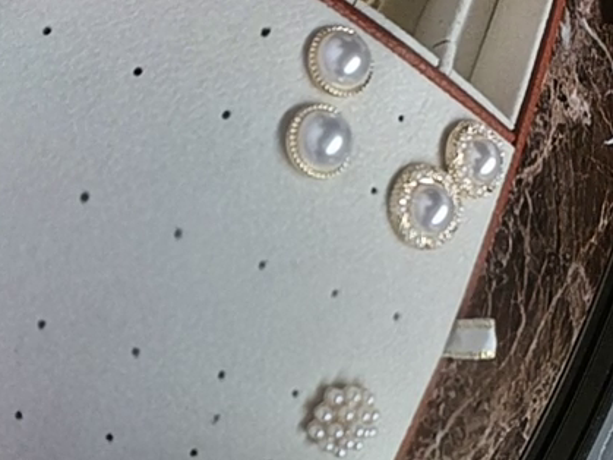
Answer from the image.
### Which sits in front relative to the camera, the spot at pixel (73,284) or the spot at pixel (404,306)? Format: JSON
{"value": "spot at pixel (73,284)"}

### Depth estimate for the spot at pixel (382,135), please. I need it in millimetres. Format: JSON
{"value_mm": 85}

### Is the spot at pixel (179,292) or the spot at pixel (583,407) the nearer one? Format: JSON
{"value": "spot at pixel (179,292)"}

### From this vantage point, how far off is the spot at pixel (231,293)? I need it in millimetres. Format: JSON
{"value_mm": 76}

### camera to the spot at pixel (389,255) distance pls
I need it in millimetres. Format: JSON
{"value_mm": 89}

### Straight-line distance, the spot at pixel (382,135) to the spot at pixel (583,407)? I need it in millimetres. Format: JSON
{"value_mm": 165}

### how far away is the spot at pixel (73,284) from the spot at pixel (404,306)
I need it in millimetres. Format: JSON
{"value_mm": 58}

